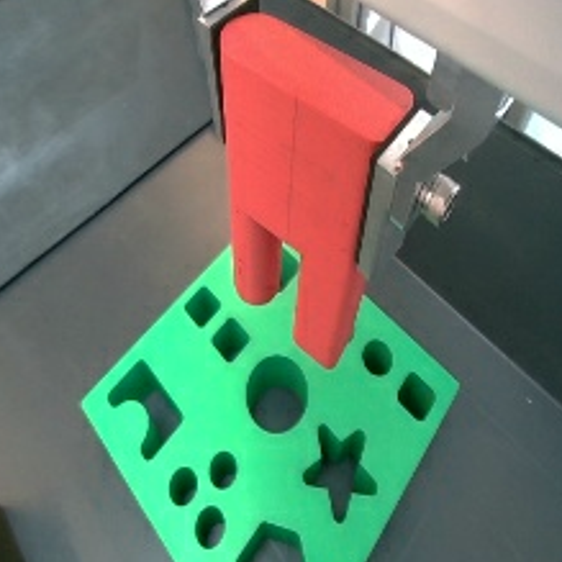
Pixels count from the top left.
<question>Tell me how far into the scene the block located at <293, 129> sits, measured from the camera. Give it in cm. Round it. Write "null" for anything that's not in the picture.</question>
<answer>about 12 cm</answer>
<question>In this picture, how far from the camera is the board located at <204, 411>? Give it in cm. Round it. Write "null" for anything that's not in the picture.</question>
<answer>about 34 cm</answer>
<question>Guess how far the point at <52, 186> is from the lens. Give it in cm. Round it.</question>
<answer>about 47 cm</answer>
